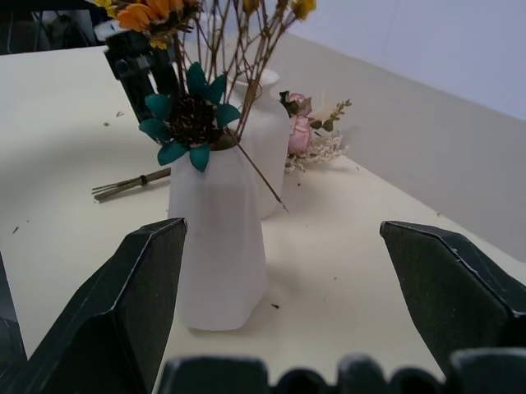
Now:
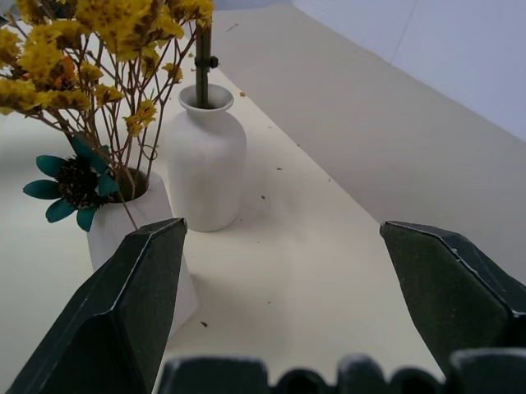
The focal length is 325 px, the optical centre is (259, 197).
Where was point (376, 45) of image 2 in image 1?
[365, 51]
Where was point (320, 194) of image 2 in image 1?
[352, 177]
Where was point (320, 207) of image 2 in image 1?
[356, 188]
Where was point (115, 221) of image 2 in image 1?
[215, 170]
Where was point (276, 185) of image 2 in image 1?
[309, 173]
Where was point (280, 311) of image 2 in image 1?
[349, 281]
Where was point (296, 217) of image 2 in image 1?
[336, 199]
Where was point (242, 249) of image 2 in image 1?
[294, 231]
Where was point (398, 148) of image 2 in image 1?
[409, 135]
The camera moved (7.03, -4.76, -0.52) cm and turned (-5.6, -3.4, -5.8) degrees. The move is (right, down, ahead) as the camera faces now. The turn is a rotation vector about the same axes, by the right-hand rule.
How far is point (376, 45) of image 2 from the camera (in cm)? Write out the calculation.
Same point in image 1: (365, 51)
Lens distortion: small
Without the rotation = (365, 51) rotated by (5.6, 3.4, 5.8) degrees = (410, 21)
Disparity in x = 410 − 376 = 34 px
Pixels from centre = 410 − 259 = 151 px
Depth = (focal length × move right − pixels from centre × move ahead) / disparity = (325 × 7.03 − 151 × (-0.52)) / 34 = (2284.75 − (-78.52)) / 34 = 2363.27 / 34 = 69.5 cm
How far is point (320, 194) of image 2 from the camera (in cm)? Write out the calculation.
Same point in image 1: (352, 177)
Lens distortion: small
Without the rotation = (352, 177) rotated by (5.6, 3.4, 5.8) degrees = (377, 155)
Disparity in x = 377 − 320 = 57 px
Pixels from centre = 377 − 259 = 118 px
Depth = (focal length × move right − pixels from centre × move ahead) / disparity = (325 × 7.03 − 118 × (-0.52)) / 57 = (2284.75 − (-61.36)) / 57 = 2346.11 / 57 = 41.2 cm
